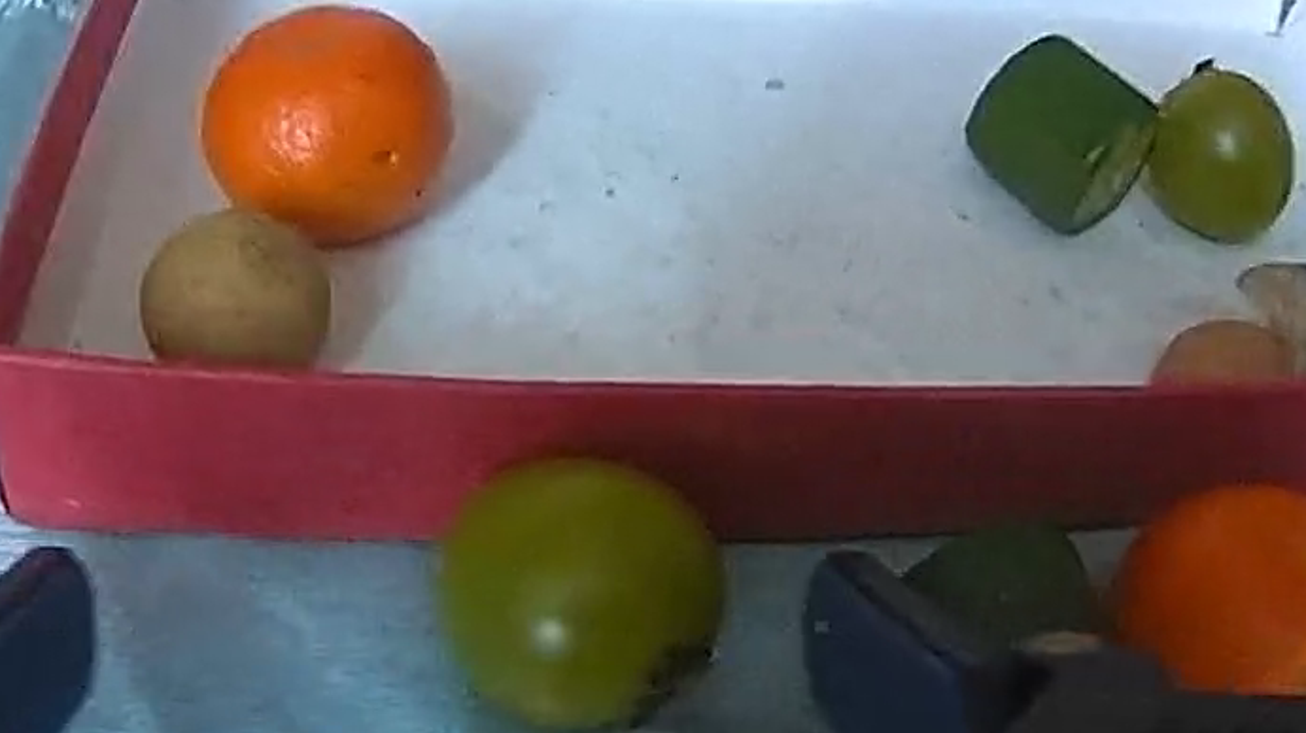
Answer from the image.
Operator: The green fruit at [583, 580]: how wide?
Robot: Best guess: 34 millimetres.
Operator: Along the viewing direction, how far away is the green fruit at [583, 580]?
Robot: It's 158 millimetres away.
